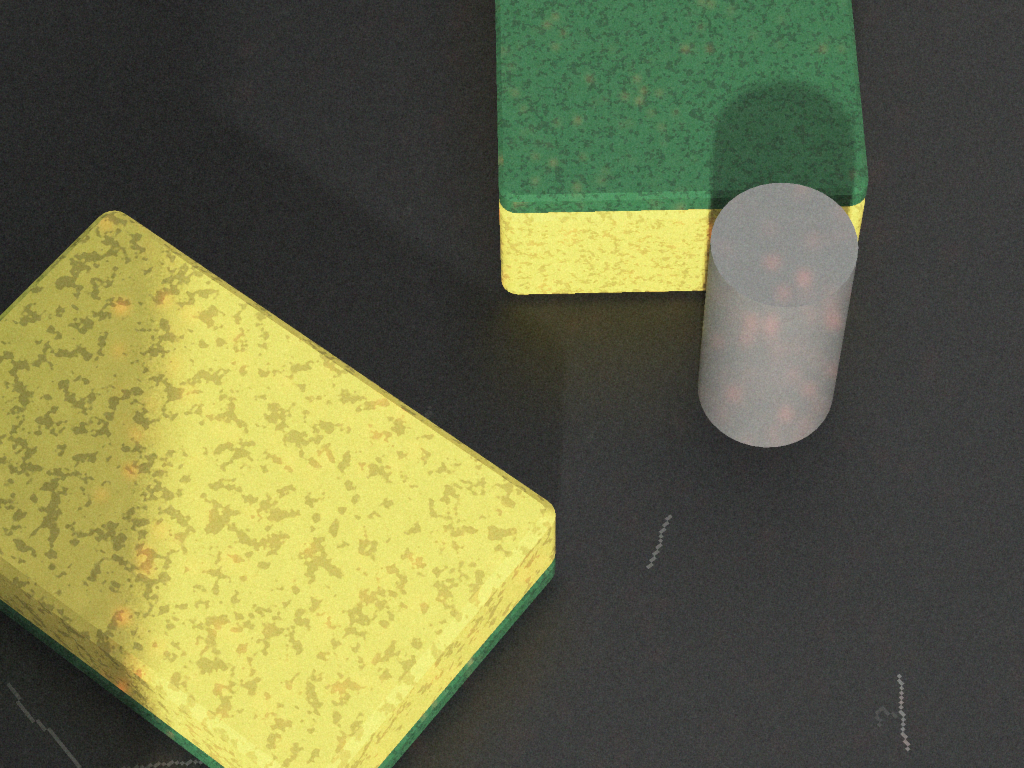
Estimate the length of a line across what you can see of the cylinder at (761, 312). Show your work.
Actual size ≈ 2.6 cm
Endpoints: (705, 303), (844, 326)
Apparent size = √((844 − 705)² + (326 − 303)²) = 141 px
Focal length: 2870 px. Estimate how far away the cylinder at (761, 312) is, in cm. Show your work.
Depth = focal length × actual size / apparent size = 2870 × 2.6 / 141 = 52.9 cm
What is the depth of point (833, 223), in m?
0.53
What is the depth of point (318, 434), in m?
0.54
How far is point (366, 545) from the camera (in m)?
0.53
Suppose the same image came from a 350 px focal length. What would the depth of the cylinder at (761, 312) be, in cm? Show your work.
Depth = focal length × actual size / apparent size = 350 × 2.6 / 141 = 6.5 cm
